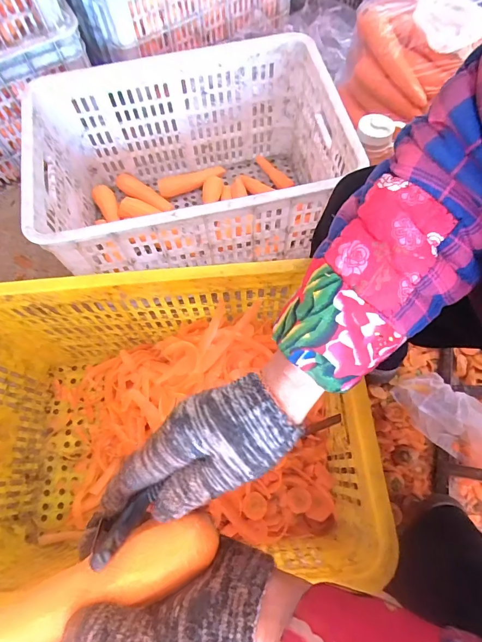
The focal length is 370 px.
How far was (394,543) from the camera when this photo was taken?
348 millimetres

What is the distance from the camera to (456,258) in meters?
0.24

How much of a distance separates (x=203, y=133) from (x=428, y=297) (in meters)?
0.72

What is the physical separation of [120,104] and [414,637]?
2.754ft

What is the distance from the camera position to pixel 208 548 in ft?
0.77

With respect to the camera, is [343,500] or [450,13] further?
[450,13]

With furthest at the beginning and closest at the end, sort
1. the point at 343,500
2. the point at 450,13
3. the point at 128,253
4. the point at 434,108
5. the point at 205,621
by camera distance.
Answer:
the point at 450,13, the point at 128,253, the point at 343,500, the point at 434,108, the point at 205,621

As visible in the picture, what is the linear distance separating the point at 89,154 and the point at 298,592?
2.767ft

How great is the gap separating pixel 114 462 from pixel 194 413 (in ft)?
1.57

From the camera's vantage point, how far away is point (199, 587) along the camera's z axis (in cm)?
22.2

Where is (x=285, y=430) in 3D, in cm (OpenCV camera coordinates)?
(2.8, 6.8, 22.8)

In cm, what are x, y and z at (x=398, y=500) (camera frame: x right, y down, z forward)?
(26.8, 30.5, 62.1)

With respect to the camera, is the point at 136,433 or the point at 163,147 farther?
the point at 163,147

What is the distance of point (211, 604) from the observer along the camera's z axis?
209 millimetres

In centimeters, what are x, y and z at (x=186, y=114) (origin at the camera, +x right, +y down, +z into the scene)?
(-11.3, -42.7, 75.5)

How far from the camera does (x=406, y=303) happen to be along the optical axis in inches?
9.30

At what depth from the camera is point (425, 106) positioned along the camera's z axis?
28.53 inches

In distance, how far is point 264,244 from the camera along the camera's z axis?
26.61 inches

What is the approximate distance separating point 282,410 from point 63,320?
0.44m

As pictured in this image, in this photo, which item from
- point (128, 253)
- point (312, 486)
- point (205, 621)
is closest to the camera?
point (205, 621)

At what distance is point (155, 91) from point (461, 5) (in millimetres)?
592

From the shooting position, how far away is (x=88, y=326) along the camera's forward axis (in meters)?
0.58

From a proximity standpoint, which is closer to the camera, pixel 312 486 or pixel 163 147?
pixel 312 486
